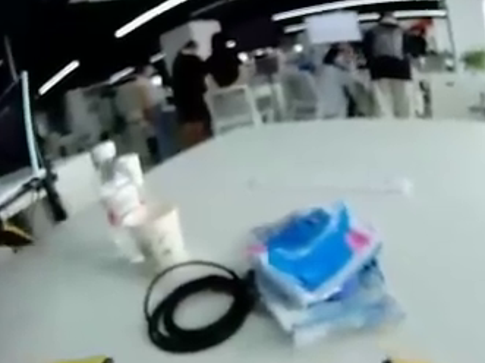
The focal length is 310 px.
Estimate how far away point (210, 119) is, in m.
3.337
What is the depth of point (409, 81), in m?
2.130
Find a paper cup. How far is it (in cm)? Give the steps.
Pixel: (156, 229)
Endpoints: (138, 246), (180, 229)
Apparent size = sqrt((180 - 138)**2 + (246 - 229)**2) = 45 px
Physical size ~ 5.7 cm
Distance from the camera = focal length * physical size / apparent size = 310 * 5.7 / 45 = 39.3 cm
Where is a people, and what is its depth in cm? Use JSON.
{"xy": [390, 68], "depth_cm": 212.5}
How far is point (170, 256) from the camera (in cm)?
38.4
